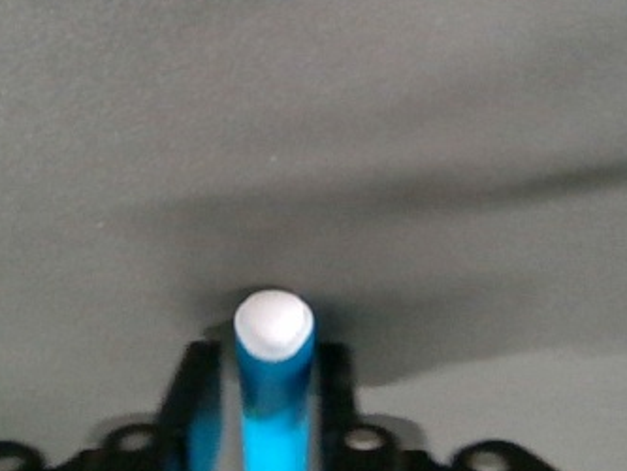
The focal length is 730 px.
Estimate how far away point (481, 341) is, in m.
0.149
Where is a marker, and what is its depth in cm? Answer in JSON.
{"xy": [272, 324], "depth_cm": 13.7}
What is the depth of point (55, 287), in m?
0.143
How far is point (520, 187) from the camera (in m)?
0.121
